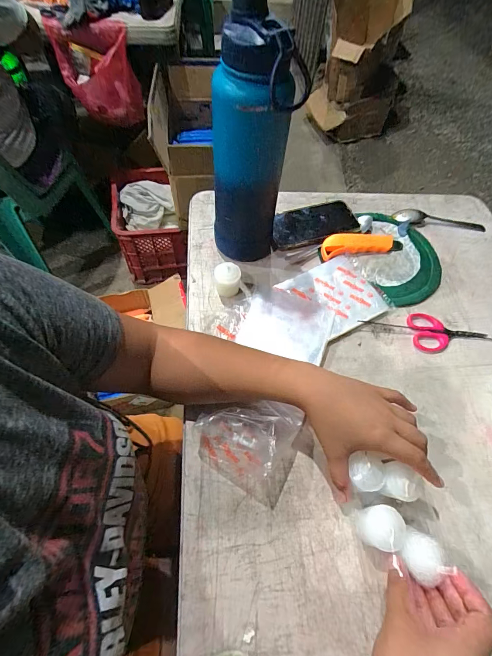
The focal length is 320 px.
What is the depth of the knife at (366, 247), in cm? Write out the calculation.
Opposite edges: (320, 253), (400, 242)
Real size across the view ≈ 13.6 cm
Apparent size = sqrt((400 - 320)^2 + (253 - 242)^2) = 81 px
Depth = focal length * real size / apparent size = 320 * 13.6 / 81 = 53.7 cm
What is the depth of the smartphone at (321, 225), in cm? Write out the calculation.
Opposite edges: (272, 235), (356, 217)
Real size across the view ≈ 14.8 cm
Apparent size = sqrt((356 - 272)^2 + (235 - 217)^2) = 86 px
Depth = focal length * real size / apparent size = 320 * 14.8 / 86 = 55.1 cm
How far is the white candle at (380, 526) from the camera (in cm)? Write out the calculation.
Opposite edges: (355, 526), (406, 526)
Real size across the view ≈ 5.1 cm
Apparent size = 406 - 355 = 51 px
Depth = focal length * real size / apparent size = 320 * 5.1 / 51 = 32.0 cm
